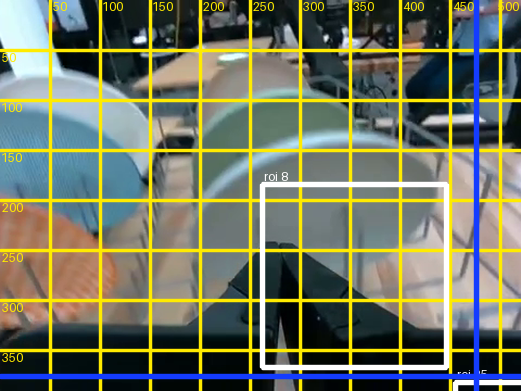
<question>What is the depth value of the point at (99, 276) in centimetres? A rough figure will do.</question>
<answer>29 cm</answer>
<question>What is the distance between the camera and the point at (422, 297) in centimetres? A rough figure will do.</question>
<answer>38 cm</answer>
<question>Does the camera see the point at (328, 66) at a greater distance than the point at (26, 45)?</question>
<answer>No</answer>
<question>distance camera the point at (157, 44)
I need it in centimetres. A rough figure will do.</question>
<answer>399 cm</answer>
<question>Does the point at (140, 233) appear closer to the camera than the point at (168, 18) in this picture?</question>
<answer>Yes</answer>
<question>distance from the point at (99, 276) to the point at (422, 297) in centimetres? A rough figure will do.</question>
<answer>33 cm</answer>
